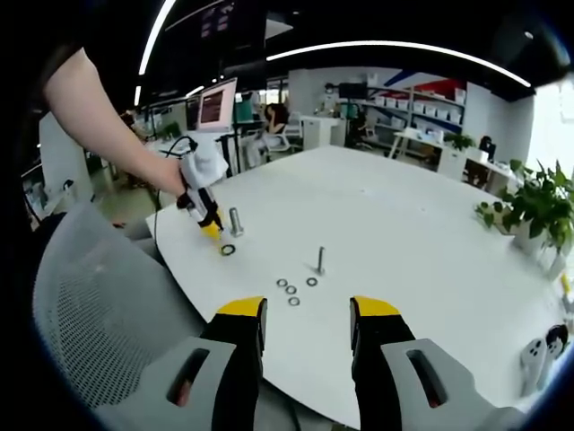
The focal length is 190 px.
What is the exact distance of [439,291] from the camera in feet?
0.877

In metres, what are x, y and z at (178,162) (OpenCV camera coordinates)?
(-0.220, -0.094, 0.280)

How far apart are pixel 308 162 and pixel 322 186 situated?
0.972ft

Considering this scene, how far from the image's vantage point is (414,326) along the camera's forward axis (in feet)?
0.721

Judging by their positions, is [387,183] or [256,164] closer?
[387,183]

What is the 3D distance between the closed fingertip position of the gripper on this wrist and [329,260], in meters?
0.235

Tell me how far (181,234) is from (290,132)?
349.5cm

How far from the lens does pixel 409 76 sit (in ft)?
11.471

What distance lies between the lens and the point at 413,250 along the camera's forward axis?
0.370 meters

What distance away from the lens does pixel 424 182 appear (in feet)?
2.369

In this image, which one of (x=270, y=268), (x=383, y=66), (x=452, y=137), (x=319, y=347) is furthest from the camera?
(x=383, y=66)

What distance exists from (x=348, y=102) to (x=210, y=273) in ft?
13.594

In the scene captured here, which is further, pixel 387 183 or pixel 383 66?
pixel 383 66

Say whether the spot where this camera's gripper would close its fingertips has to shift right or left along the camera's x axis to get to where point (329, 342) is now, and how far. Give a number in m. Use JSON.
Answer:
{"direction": "right", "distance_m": 0.029}

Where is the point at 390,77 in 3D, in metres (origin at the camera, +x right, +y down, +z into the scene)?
(2.492, -3.790, 3.812)

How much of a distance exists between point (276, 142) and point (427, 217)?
7.435 feet

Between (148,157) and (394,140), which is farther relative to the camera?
(394,140)

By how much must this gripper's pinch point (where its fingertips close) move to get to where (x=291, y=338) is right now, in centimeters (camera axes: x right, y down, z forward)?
(-2.4, 11.8, 9.7)

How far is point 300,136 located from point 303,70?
3.288 meters

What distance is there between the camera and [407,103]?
370.5cm

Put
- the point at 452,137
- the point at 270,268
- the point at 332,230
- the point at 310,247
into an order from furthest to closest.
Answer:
1. the point at 452,137
2. the point at 332,230
3. the point at 310,247
4. the point at 270,268

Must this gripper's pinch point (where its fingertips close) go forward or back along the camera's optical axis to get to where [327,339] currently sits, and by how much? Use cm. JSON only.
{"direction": "forward", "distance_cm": 9.3}

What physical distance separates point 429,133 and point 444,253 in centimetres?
315.7

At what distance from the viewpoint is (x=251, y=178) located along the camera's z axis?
72.1 cm

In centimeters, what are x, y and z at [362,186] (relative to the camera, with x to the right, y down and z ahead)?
(22.4, -10.1, 65.7)

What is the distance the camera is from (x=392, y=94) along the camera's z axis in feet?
12.820

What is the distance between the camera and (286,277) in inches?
12.72
